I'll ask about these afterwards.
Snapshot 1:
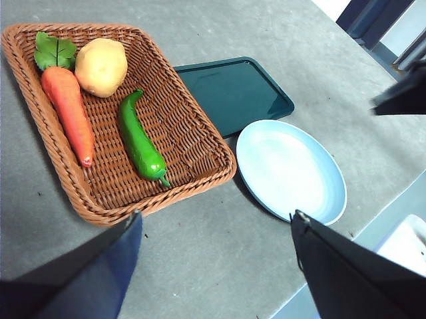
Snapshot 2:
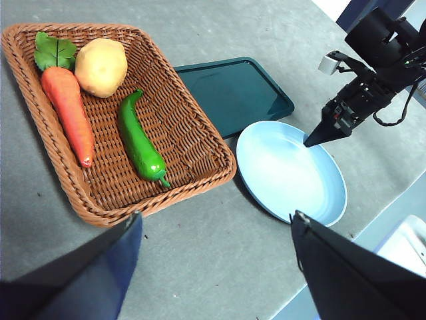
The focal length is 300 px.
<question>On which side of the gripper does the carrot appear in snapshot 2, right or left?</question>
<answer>Left</answer>
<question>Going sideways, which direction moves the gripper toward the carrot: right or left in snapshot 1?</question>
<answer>Left</answer>
